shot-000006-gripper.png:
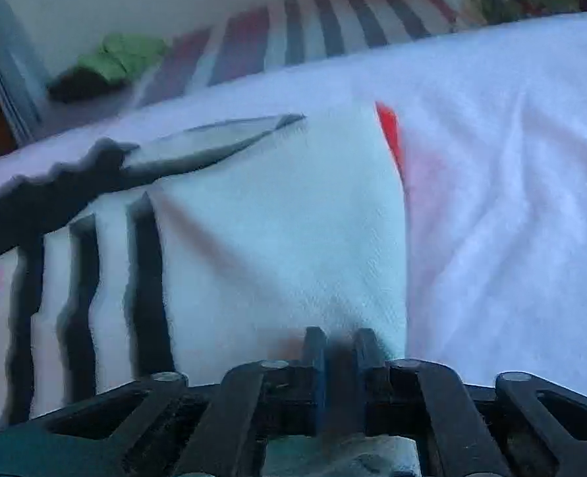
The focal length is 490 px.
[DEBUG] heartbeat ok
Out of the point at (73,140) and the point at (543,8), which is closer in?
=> the point at (73,140)
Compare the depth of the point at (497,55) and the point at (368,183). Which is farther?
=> the point at (497,55)
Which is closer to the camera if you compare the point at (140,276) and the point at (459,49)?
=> the point at (140,276)
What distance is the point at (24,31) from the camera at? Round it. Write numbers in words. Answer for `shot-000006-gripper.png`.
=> one hundred fifty-two centimetres
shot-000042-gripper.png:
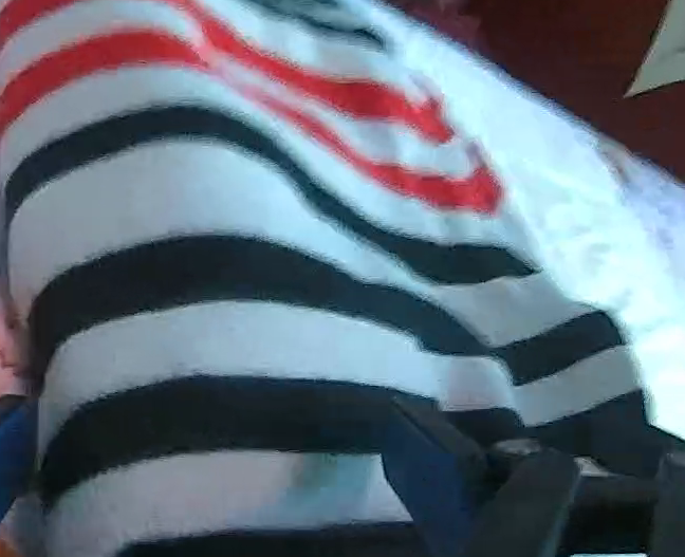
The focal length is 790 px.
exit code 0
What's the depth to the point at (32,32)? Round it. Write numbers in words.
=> twenty centimetres
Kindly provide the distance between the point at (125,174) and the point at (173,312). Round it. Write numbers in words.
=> four centimetres
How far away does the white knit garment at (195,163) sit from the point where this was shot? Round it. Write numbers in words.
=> seventeen centimetres
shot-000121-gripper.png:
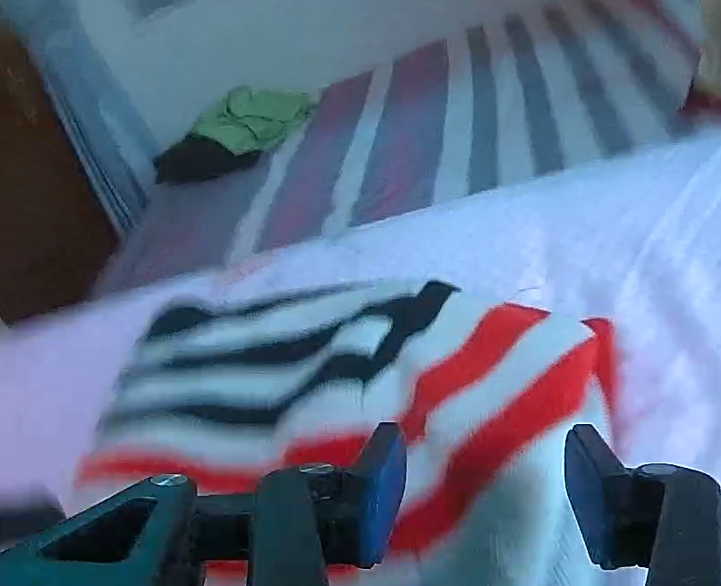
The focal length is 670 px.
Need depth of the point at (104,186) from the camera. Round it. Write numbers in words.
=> one hundred seventy-three centimetres
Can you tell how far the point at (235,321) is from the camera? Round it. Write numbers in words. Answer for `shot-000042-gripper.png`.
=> fifteen centimetres
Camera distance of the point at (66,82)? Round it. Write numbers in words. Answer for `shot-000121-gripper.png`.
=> one hundred sixty-two centimetres
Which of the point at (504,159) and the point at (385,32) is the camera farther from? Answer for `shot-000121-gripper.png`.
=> the point at (385,32)
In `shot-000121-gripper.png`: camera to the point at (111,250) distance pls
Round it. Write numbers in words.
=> one hundred ninety-eight centimetres
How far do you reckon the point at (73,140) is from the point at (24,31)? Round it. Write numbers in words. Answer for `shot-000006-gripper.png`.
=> one hundred fifty-five centimetres
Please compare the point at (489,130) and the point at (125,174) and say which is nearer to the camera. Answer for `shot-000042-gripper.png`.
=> the point at (125,174)
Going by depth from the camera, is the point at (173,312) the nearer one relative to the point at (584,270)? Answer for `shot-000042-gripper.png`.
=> yes
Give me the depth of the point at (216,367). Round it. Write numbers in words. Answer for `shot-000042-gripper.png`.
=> fourteen centimetres
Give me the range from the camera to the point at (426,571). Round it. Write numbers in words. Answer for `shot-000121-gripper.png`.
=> eighteen centimetres
